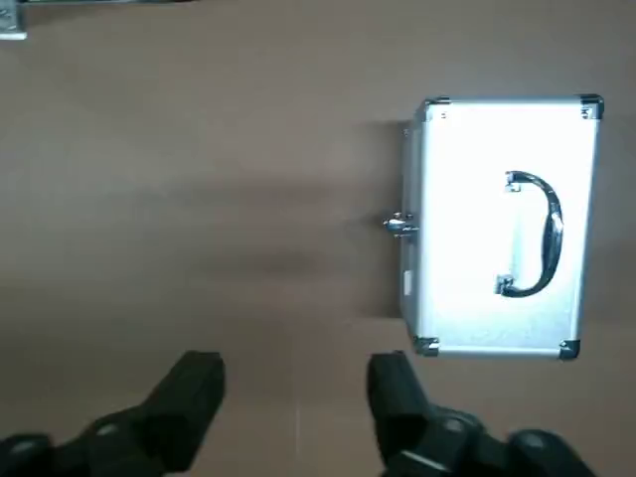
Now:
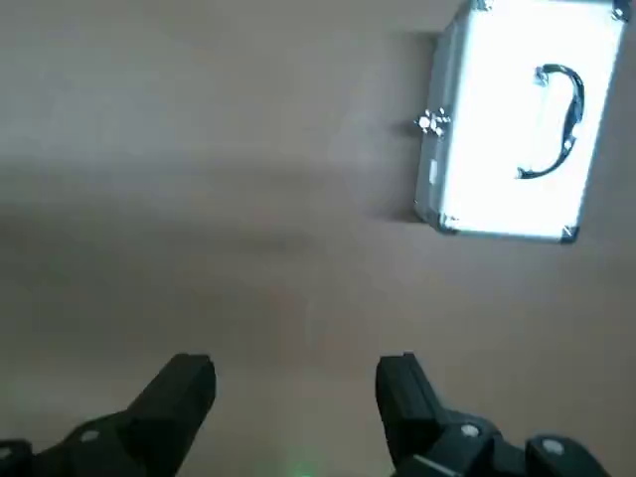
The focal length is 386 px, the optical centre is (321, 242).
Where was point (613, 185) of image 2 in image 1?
[620, 272]
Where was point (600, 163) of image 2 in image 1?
[602, 248]
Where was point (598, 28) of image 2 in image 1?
[570, 126]
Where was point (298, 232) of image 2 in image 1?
[273, 335]
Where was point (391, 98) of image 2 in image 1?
[361, 192]
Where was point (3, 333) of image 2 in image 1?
out of view
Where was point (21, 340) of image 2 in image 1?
out of view
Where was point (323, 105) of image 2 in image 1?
[289, 203]
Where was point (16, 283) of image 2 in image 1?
out of view
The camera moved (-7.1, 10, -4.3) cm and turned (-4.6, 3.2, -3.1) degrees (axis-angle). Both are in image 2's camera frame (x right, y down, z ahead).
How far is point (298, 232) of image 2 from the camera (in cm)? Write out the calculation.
Match in image 1: (273, 335)
Lens distortion: small
With the camera's turn undone = (273, 335) rotated by (4.6, -3.2, 3.1) degrees = (248, 300)
Disparity in y = 300 - 232 = 68 px
Pixels from centre = 300 - 242 = 58 px
Depth = (focal length · move down - pixels from centre · move ahead) / disparity = (386 · 10 - 58 · (-4.3)) / 68 = (3860 - (-249.4)) / 68 = 4109.4 / 68 = 60.4 cm
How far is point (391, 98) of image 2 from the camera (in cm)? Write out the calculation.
Match in image 1: (361, 192)
Lens distortion: small
With the camera's turn undone = (361, 192) rotated by (4.6, -3.2, 3.1) degrees = (343, 162)
Disparity in y = 162 - 98 = 64 px
Pixels from centre = 162 - 242 = -80 px
Depth = (focal length · move down - pixels from centre · move ahead) / disparity = (386 · 10 - (-80) · (-4.3)) / 64 = (3860 - 344) / 64 = 3516 / 64 = 54.9 cm
